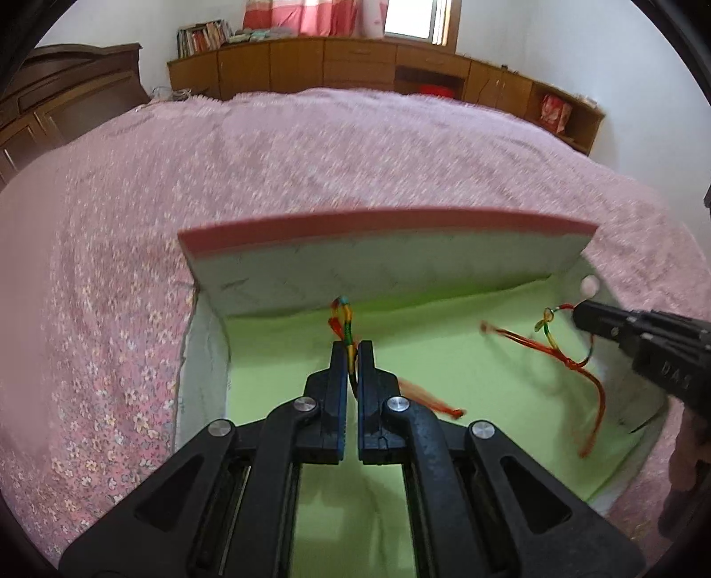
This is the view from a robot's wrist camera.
In camera coordinates, pixel (435,176) has a depth of 11.2 in.
How much farther pixel (445,378) is than pixel (276,261) from the camera: 0.8 in.
The photo places the green-lined box at (276,356) at a depth of 5.8 in.
For pixel (501,118) versus pixel (476,317), the deeper object is pixel (501,118).
From the viewpoint of this photo, pixel (530,404) is 5.1 in away.
From the lens, pixel (236,275) is about 4.9 in away.
The real-world distance between the green-lined box at (276,356) and pixel (476,317) is approximately 5.1 in.
